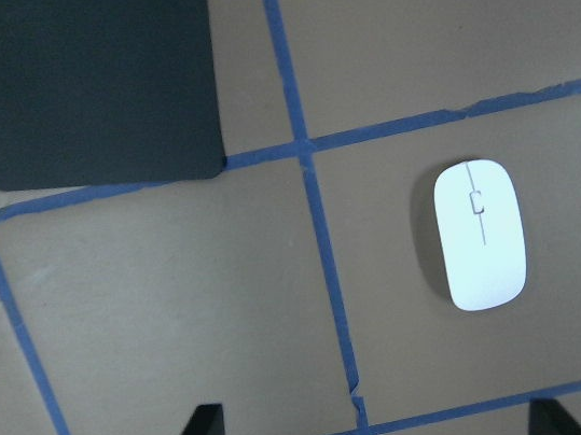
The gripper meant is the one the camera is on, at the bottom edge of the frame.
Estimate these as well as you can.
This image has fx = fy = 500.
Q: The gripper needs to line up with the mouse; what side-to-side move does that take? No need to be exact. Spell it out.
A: eighty-five millimetres right
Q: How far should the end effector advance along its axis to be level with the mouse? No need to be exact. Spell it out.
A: one hundred ninety-four millimetres
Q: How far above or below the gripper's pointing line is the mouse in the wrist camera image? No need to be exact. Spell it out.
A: sixty millimetres up
